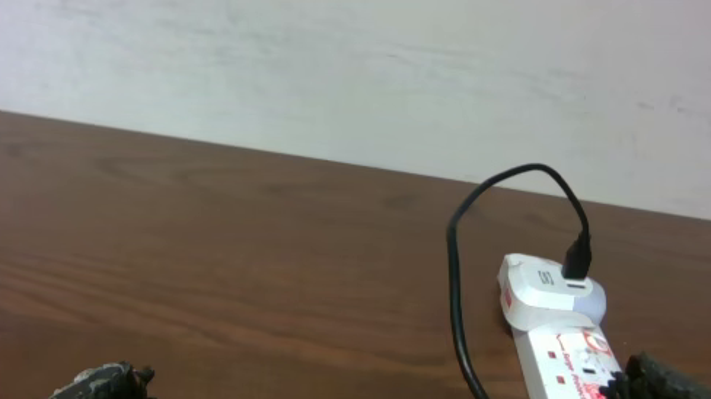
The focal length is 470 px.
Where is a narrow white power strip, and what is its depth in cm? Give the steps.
Position in the image: (554, 307)
Edge pixels: (526, 383), (617, 365)
Size in pixels = sqrt((617 - 526)^2 + (383 - 365)^2) = 93 px
Physical size: about 6.4 cm
Distance from the camera = focal length * physical size / size in pixels = 470 * 6.4 / 93 = 32.3 cm
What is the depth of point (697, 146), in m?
0.592
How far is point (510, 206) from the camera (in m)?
0.586
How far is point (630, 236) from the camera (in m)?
0.561
